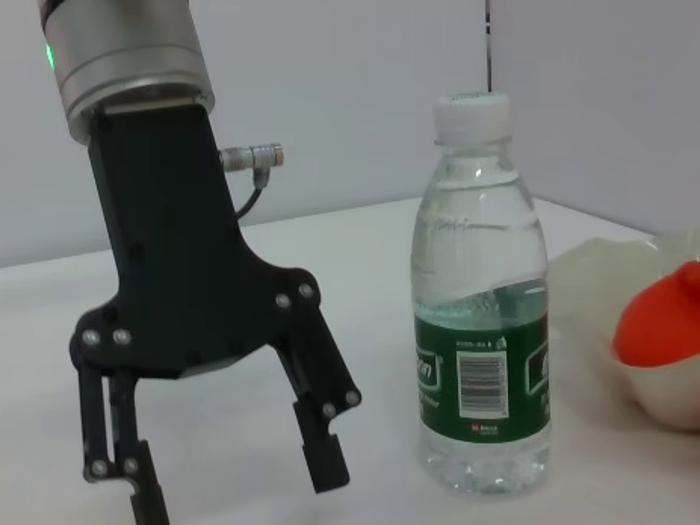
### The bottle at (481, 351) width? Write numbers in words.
six centimetres

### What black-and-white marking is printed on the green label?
A barcode of thin dark lines on a white rectangle is printed on it.

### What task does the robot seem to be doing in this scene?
probably getting ready to grasp the bottle

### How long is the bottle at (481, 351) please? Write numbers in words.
eighteen centimetres

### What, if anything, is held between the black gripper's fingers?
nothing

